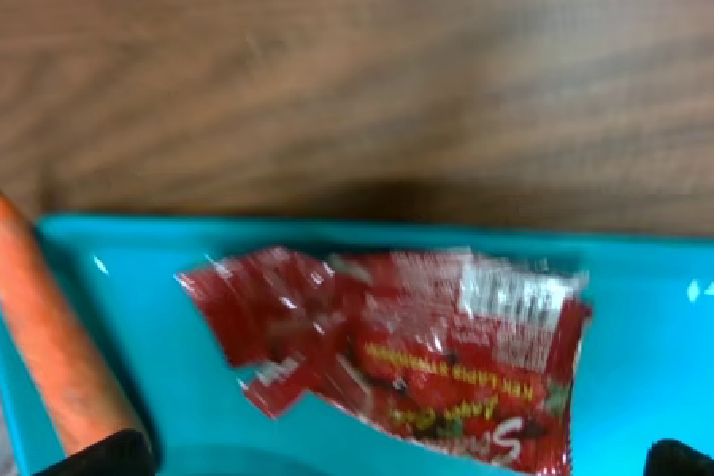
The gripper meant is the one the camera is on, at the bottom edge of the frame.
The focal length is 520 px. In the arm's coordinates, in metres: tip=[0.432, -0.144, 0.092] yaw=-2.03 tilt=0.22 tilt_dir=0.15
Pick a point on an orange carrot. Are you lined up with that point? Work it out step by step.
Orange carrot: at (42, 348)
Spot straight below the gripper: (427, 319)
Gap right in the picture ≈ -0.135 m
Gap up in the picture ≈ -0.016 m
Picture right, in the arm's axes = (cos(yaw), sin(yaw)) = (cos(-2.03), sin(-2.03)) = (-0.443, -0.896)
Picture up, in the arm's axes = (-sin(yaw), cos(yaw)) = (0.896, -0.443)
Move = gap right × picture right + gap up × picture up = -0.135 × (-0.443, -0.896) + (-0.016) × (0.896, -0.443) = (0.045, 0.128) m
New position = tip + move = (0.432, -0.144) + (0.045, 0.128) = (0.477, -0.016) m
Length of the move = √(0.045² + 0.128²) = 0.136 m
Lined up (within 0.02 m)? 0.136 ≥ 0.02, so no
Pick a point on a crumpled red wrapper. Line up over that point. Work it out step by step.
Crumpled red wrapper: at (399, 356)
Spot straight below the gripper: (427, 319)
Gap right in the picture ≈ -0.009 m
Gap up in the picture ≈ -0.013 m
Picture right, in the arm's axes = (cos(yaw), sin(yaw)) = (cos(-2.03), sin(-2.03)) = (-0.443, -0.896)
Picture up, in the arm's axes = (-sin(yaw), cos(yaw)) = (0.896, -0.443)
Move = gap right × picture right + gap up × picture up = -0.009 × (-0.443, -0.896) + (-0.013) × (0.896, -0.443) = (-0.008, 0.014) m
New position = tip + move = (0.432, -0.144) + (-0.008, 0.014) = (0.424, -0.130) m
Length of the move = √((-0.008)² + 0.014²) = 0.016 m
Lined up already (within 0.02 m)? 0.016 < 0.02, so yes
